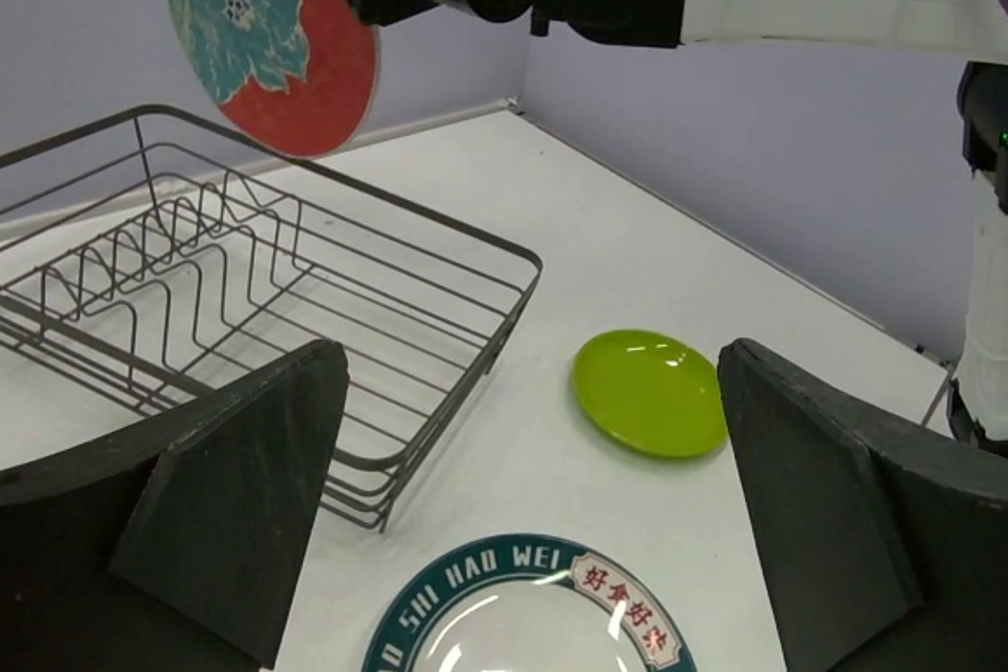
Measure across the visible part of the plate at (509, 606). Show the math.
True size ≈ 17.8 cm
Opposite edges: (389, 607), (662, 607)
Size in the image = 662 − 389 = 273 px
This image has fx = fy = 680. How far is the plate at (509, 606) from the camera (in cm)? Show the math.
Depth = focal length × true size ÷ size in the image = 680 × 17.8 ÷ 273 = 44.3 cm
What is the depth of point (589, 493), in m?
0.53
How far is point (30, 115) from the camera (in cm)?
59.5
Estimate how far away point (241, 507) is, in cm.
10.2
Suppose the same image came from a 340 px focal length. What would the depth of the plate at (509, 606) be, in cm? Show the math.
Depth = focal length × true size ÷ size in the image = 340 × 17.8 ÷ 273 = 22.2 cm
